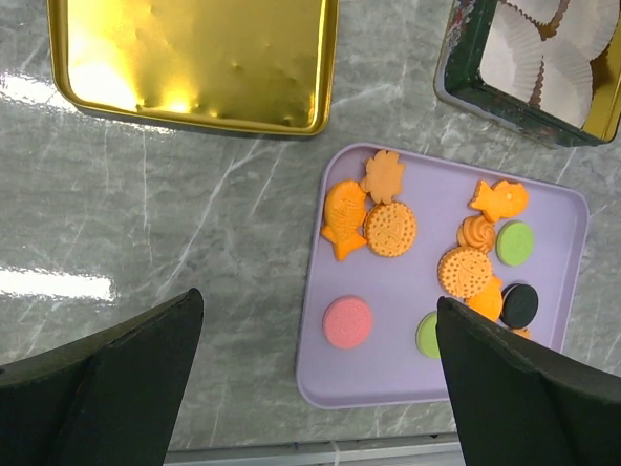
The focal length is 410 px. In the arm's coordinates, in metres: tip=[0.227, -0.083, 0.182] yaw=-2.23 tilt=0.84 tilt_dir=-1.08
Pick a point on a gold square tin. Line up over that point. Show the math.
Gold square tin: pixel (238, 65)
Going straight down, the gripper lands at: (231, 249)
Gap right in the image ≈ 0.006 m
Gap up in the image ≈ 0.129 m
Image right, in the arm's axes = (cos(yaw), sin(yaw)) = (cos(-2.23), sin(-2.23)) = (-0.612, -0.790)
Image up, in the arm's axes = (-sin(yaw), cos(yaw)) = (0.790, -0.612)
Move = gap right · image right + gap up · image up = 0.006 · (-0.612, -0.790) + 0.129 · (0.790, -0.612) = (0.098, -0.084) m
Target = tip + move = (0.227, -0.083) + (0.098, -0.084) = (0.325, -0.167) m
Length of the move = √(0.098² + (-0.084)²) = 0.129 m
Lined up to begin with (within 0.02 m)? 0.129 ≥ 0.02, so no
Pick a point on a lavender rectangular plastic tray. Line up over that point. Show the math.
Lavender rectangular plastic tray: pixel (385, 372)
Going straight down, the gripper lands at: (231, 249)
Gap right in the image ≈ 0.135 m
Gap up in the image ≈ -0.118 m
Image right, in the arm's axes = (cos(yaw), sin(yaw)) = (cos(-2.23), sin(-2.23)) = (-0.612, -0.790)
Image up, in the arm's axes = (-sin(yaw), cos(yaw)) = (0.790, -0.612)
Move = gap right · image right + gap up · image up = 0.135 · (-0.612, -0.790) + (-0.118) · (0.790, -0.612) = (-0.176, -0.034) m
Target = tip + move = (0.227, -0.083) + (-0.176, -0.034) = (0.051, -0.117) m
Length of the move = √((-0.176)² + (-0.034)²) = 0.179 m
Lined up to begin with (within 0.02 m)? 0.179 ≥ 0.02, so no
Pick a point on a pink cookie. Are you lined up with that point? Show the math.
Pink cookie: pixel (348, 317)
Going straight down, the gripper lands at: (231, 249)
Gap right in the image ≈ 0.094 m
Gap up in the image ≈ -0.060 m
Image right, in the arm's axes = (cos(yaw), sin(yaw)) = (cos(-2.23), sin(-2.23)) = (-0.612, -0.790)
Image up, in the arm's axes = (-sin(yaw), cos(yaw)) = (0.790, -0.612)
Move = gap right · image right + gap up · image up = 0.094 · (-0.612, -0.790) + (-0.060) · (0.790, -0.612) = (-0.105, -0.038) m
Target = tip + move = (0.227, -0.083) + (-0.105, -0.038) = (0.122, -0.121) m
Length of the move = √((-0.105)² + (-0.038)²) = 0.112 m
Lined up (within 0.02 m)? 0.112 ≥ 0.02, so no
